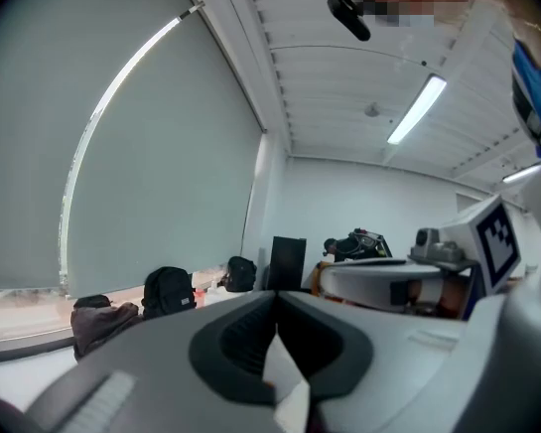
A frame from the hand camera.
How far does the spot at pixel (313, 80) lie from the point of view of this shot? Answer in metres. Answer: About 1.41 m.
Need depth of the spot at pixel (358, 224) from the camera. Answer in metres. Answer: About 2.63 m from the camera.
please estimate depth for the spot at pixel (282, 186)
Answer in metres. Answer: Estimated at 2.83 m.
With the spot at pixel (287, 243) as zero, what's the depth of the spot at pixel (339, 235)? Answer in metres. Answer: 0.92 m, approximately.
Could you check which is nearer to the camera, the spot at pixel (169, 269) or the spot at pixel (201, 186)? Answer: The spot at pixel (169, 269) is in front.
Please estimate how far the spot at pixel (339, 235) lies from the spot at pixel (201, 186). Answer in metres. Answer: approx 2.51 m
